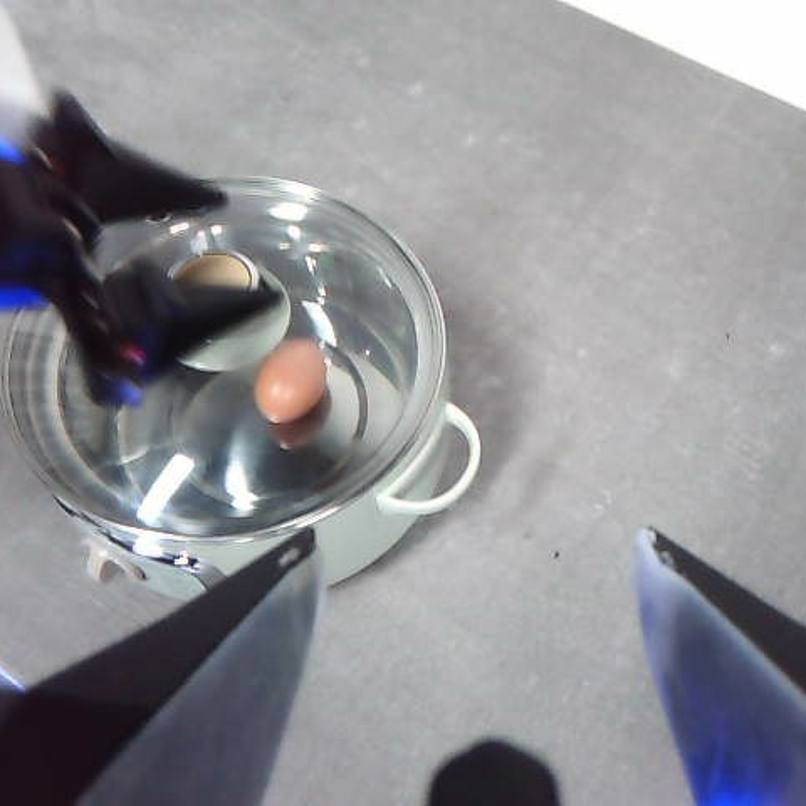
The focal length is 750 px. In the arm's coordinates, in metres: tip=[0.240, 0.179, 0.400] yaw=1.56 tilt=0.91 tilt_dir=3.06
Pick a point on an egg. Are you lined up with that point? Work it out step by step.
Egg: at (291, 378)
Spot straight below the gripper: (414, 763)
Offset right in the image: about -0.093 m
Offset up in the image: about 0.211 m
Image right, in the arm's axes = (cos(yaw), sin(yaw)) = (cos(1.56), sin(1.56)) = (0.011, 1.000)
Image up, in the arm's axes = (-sin(yaw), cos(yaw)) = (-1.000, 0.011)
Move = offset right * image right + offset up * image up = -0.093 * (0.011, 1.000) + 0.211 * (-1.000, 0.011) = (-0.212, -0.091) m
Target = tip + move = (0.240, 0.179) + (-0.212, -0.091) = (0.028, 0.088) m
Distance to move = sqrt((-0.212)^2 + (-0.091)^2) = 0.231 m
Lined up (within 0.02 m)? 0.231 >= 0.02, so no
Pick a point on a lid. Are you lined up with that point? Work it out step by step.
Lid: at (190, 462)
Spot straight below the gripper: (414, 763)
Offset right in the image: about -0.161 m
Offset up in the image: about 0.177 m
Image right, in the arm's axes = (cos(yaw), sin(yaw)) = (cos(1.56), sin(1.56)) = (0.011, 1.000)
Image up, in the arm's axes = (-sin(yaw), cos(yaw)) = (-1.000, 0.011)
Move = offset right * image right + offset up * image up = -0.161 * (0.011, 1.000) + 0.177 * (-1.000, 0.011) = (-0.179, -0.159) m
Target = tip + move = (0.240, 0.179) + (-0.179, -0.159) = (0.061, 0.020) m
Distance to move = sqrt((-0.179)^2 + (-0.159)^2) = 0.239 m
Lined up (within 0.02 m)? 0.239 >= 0.02, so no
